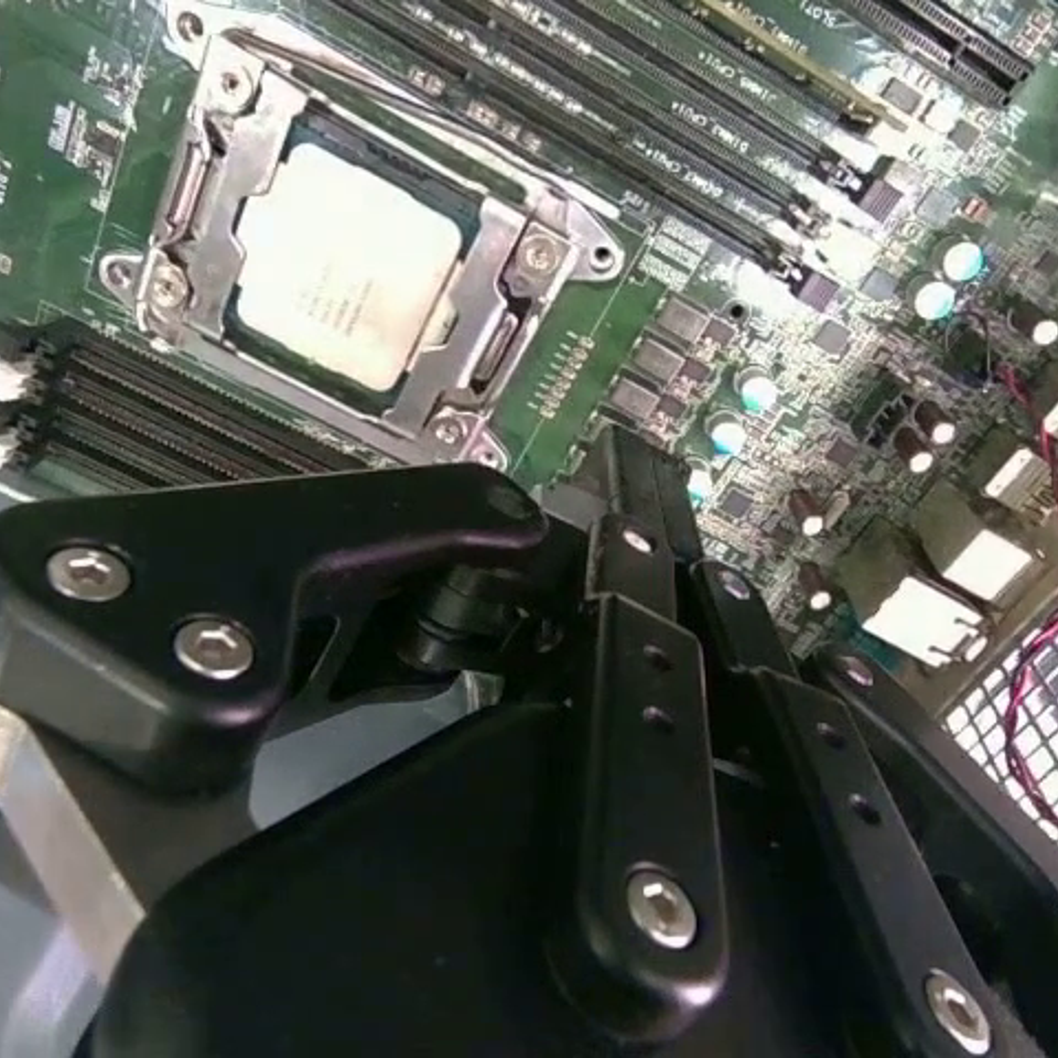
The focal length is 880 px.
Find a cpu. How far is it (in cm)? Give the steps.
Position in the image: (344, 265)
Edge pixels: (241, 219), (429, 311)
Size in the image = √((429 - 241)² + (311 - 219)²) = 209 px
Actual size ≈ 4.4 cm
Depth = focal length × actual size / size in the image = 880 × 4.4 / 209 = 18.5 cm
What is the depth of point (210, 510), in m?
0.086
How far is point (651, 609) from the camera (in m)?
0.110
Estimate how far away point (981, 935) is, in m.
0.097
